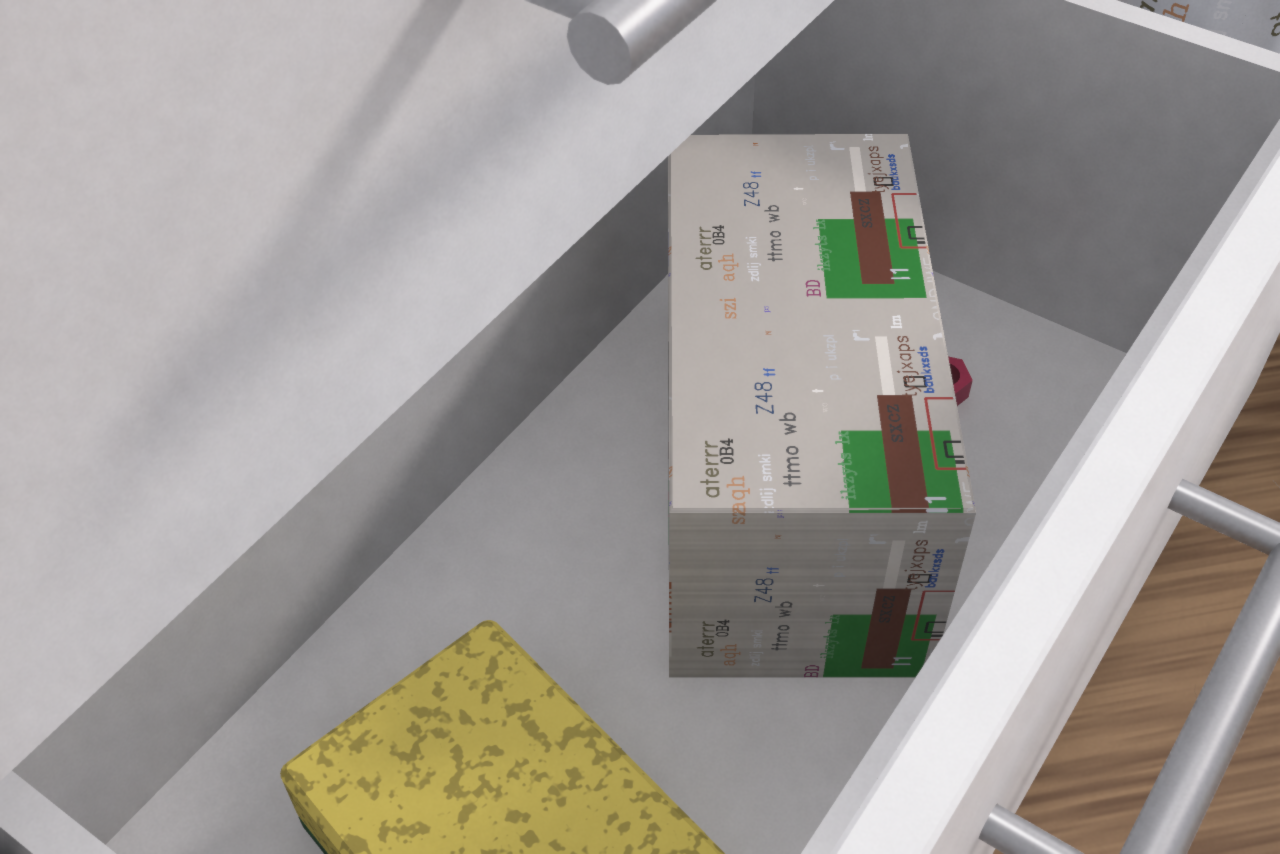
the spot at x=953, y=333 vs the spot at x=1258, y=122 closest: The spot at x=1258, y=122.
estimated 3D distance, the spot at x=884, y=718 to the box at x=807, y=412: 90 millimetres.
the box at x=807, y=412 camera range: 352 millimetres.
